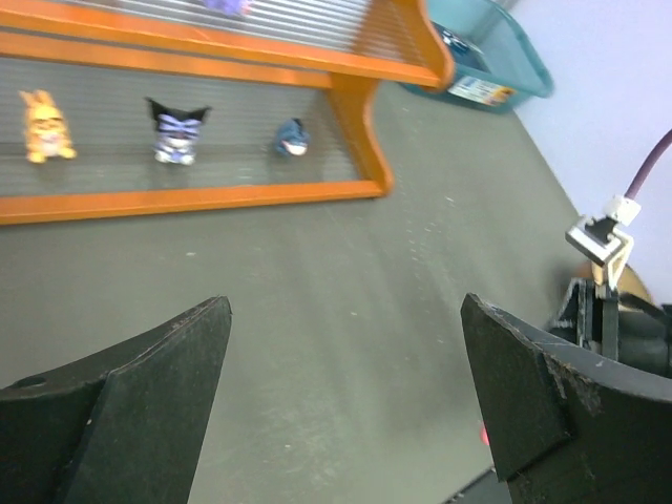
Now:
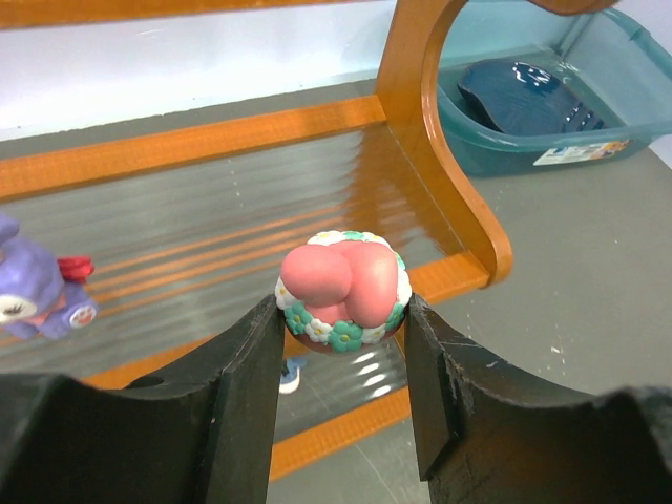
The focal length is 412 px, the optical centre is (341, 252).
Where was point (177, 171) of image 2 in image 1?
out of view
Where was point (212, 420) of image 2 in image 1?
on the gripper
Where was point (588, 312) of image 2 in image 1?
[468, 186]
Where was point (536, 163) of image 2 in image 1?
[450, 90]
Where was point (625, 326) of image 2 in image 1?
[488, 199]
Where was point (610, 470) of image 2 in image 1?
on the gripper
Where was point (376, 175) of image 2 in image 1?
[381, 20]
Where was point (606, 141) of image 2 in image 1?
[494, 86]
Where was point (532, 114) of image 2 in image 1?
hidden
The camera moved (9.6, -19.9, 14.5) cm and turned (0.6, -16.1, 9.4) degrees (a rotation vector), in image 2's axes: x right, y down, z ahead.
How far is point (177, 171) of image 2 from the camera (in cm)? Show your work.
Same point in image 1: out of view, so can't triangulate
Depth by eye ~ 22.8 cm
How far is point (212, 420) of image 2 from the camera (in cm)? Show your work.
Same point in image 1: it moves with the camera, so can't triangulate
Depth by eye ~ 6.7 cm
